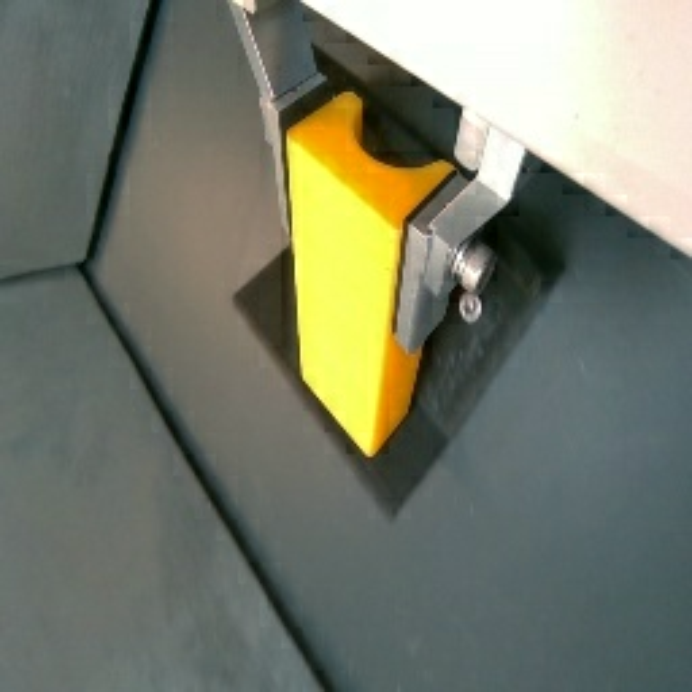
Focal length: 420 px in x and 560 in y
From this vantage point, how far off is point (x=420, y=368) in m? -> 0.207
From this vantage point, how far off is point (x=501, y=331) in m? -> 0.185
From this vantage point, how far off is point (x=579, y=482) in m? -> 0.181
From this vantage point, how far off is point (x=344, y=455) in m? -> 0.201
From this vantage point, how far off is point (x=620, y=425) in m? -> 0.171
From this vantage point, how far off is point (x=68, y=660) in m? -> 0.265
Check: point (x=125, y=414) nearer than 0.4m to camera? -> Yes.
